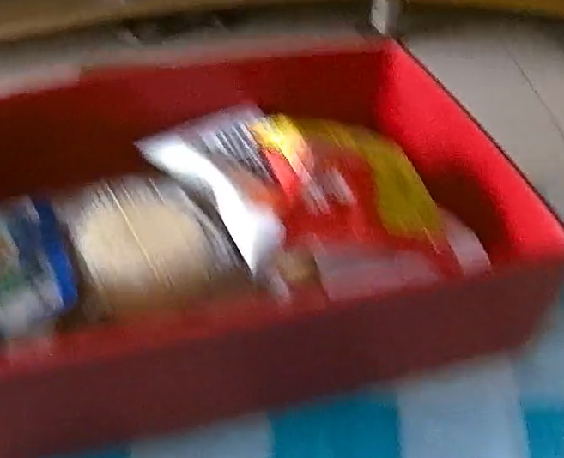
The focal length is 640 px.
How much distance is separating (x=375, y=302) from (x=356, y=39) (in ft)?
2.882

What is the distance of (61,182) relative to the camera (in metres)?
0.348

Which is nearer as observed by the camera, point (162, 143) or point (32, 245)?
point (32, 245)

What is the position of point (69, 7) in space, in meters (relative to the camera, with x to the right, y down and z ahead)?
(-0.301, -0.333, 0.866)

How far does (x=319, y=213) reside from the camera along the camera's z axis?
243 mm

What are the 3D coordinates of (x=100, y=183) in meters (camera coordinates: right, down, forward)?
(-0.103, -0.028, 0.357)

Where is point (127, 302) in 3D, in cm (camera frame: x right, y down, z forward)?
(-6.1, 2.8, 24.8)

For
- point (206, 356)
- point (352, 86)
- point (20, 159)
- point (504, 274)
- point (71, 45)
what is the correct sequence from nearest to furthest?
point (206, 356)
point (504, 274)
point (20, 159)
point (352, 86)
point (71, 45)

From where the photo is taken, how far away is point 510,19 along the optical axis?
1138 mm

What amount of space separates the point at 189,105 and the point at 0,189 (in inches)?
4.56

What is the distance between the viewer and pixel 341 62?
1.197ft

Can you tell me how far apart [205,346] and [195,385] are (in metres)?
0.022

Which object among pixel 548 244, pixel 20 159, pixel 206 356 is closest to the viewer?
pixel 206 356

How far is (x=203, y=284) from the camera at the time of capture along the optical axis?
0.847 ft

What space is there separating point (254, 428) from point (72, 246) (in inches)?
4.26

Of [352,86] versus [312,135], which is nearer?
[312,135]

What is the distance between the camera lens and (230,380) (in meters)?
0.226

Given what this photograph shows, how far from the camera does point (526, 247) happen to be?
27.2 cm

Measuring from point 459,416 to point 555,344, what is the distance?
6.9cm

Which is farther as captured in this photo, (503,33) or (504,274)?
(503,33)

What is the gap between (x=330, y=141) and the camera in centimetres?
27.1

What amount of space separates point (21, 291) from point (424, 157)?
0.221m

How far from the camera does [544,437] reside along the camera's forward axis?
25.2 cm
